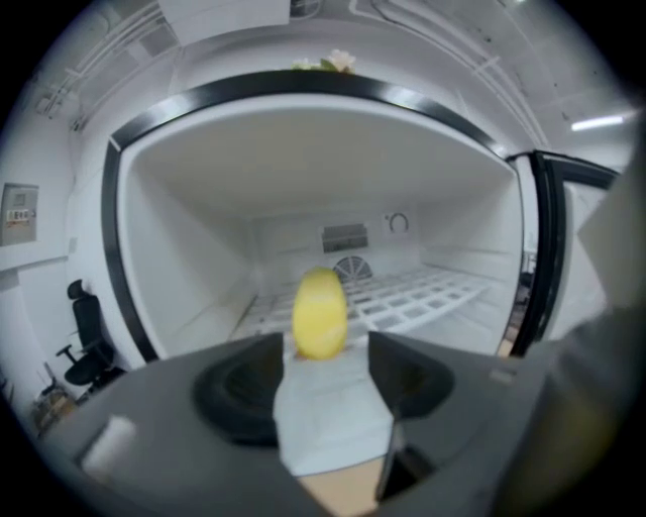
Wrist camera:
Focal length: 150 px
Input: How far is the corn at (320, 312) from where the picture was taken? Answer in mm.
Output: 114 millimetres
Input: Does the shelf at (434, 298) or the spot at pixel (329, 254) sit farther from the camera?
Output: the spot at pixel (329, 254)
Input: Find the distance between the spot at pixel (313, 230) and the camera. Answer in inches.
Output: 10.4 inches
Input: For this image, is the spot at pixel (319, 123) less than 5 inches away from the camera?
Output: yes
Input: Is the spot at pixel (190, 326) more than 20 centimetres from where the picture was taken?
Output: no
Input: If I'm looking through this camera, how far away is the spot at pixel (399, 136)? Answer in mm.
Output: 74 millimetres
